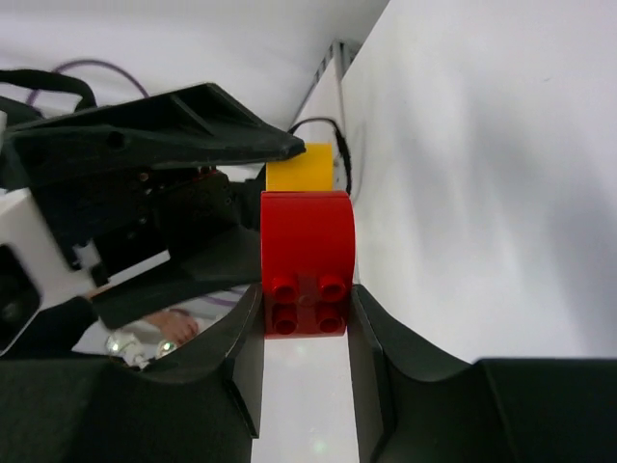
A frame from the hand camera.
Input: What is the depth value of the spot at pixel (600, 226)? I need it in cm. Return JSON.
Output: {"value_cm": 22.2}
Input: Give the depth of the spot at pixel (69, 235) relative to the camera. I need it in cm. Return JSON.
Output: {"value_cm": 19.0}
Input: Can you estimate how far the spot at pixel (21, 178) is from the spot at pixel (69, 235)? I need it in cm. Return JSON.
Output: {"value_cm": 3.7}
